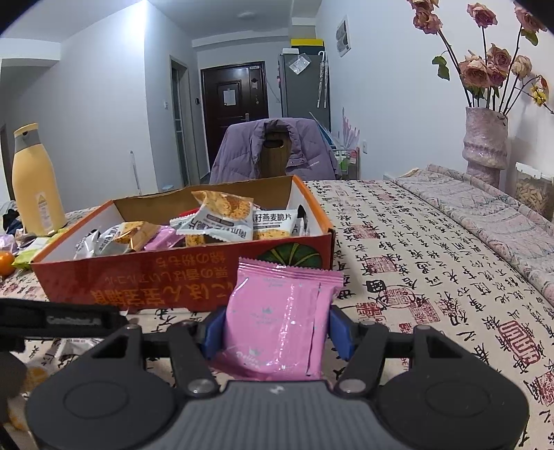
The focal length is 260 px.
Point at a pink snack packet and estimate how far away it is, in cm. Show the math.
Pixel: (277, 318)
Edge pixels: (226, 310), (327, 334)
Span in pixels = √((327 - 226)² + (334 - 310)²) = 104 px
Actual span ≈ 5.4 cm
Distance from the camera = focal length · actual span / span in pixels = 260 · 5.4 / 104 = 13.5 cm
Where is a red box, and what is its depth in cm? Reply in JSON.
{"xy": [166, 280], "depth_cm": 20.7}
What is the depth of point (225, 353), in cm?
11.4
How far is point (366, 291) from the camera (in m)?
0.243
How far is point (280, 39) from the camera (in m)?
3.440
